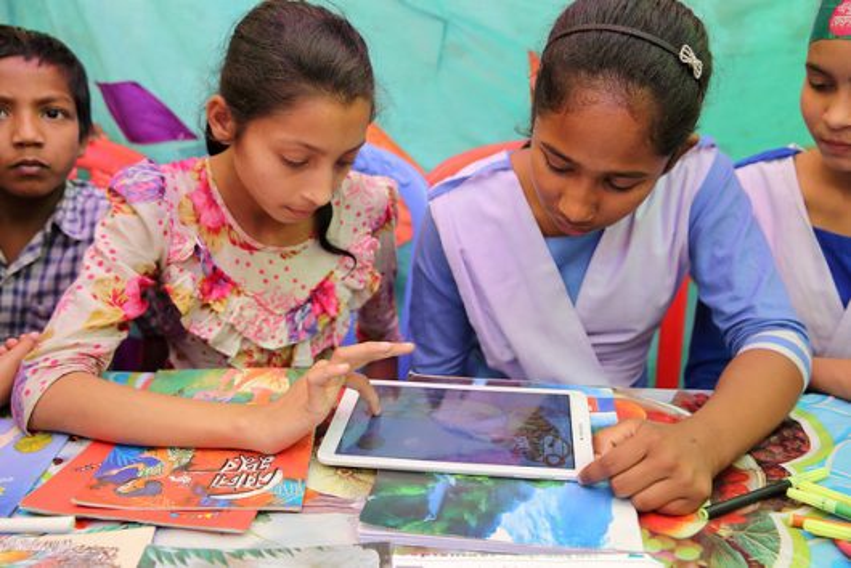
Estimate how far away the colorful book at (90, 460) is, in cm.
69.8
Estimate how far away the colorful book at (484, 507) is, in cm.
69.6
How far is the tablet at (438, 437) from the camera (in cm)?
82.9
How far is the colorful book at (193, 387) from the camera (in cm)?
96.9
